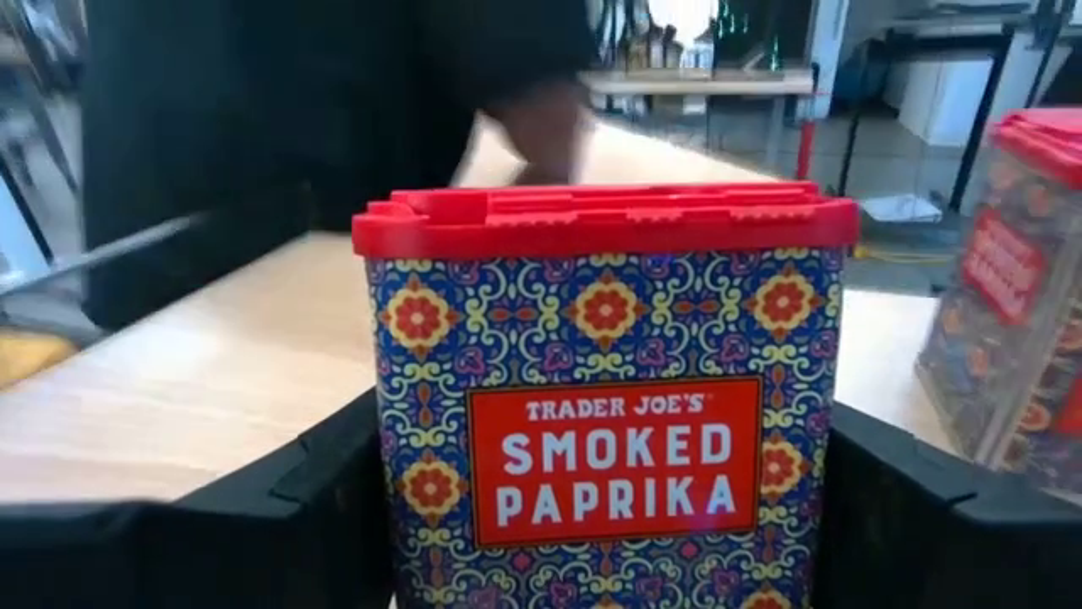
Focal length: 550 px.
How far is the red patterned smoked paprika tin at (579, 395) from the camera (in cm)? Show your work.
Physical span ≈ 5.3 cm
Edges: (379, 395), (830, 395)
Apparent span = 830 − 379 = 451 px
Distance from the camera = focal length × physical span / apparent span = 550 × 5.3 / 451 = 6.5 cm
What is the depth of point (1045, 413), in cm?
12.9
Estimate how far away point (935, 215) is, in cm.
252.4
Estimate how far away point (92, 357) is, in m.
0.21
